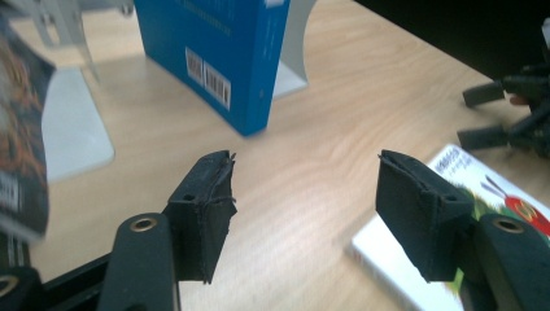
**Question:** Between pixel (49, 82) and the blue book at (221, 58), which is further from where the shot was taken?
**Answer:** pixel (49, 82)

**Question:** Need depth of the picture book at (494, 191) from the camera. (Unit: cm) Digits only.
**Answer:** 25.9

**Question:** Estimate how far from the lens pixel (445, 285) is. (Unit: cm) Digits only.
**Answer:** 19.0

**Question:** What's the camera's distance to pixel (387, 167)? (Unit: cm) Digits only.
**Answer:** 9.0

